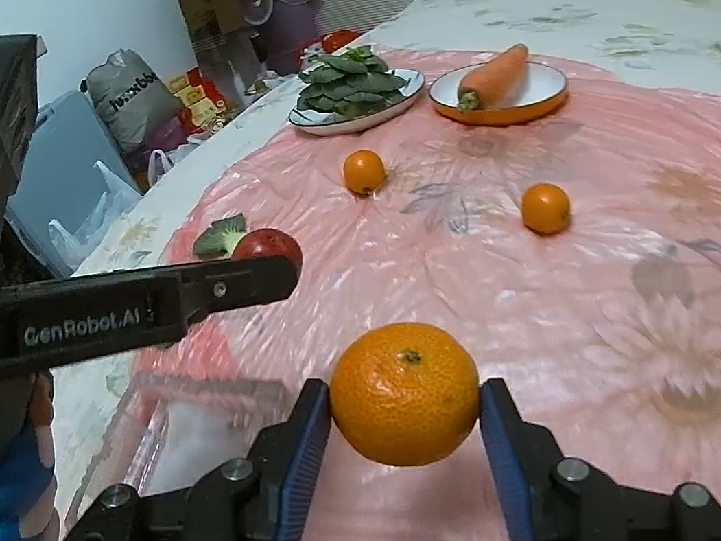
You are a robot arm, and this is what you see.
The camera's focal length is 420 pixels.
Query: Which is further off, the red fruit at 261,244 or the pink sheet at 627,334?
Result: the pink sheet
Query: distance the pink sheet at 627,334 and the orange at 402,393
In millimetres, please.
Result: 174 millimeters
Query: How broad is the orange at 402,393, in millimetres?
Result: 42 millimeters
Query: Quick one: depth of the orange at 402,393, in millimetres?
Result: 106 millimeters
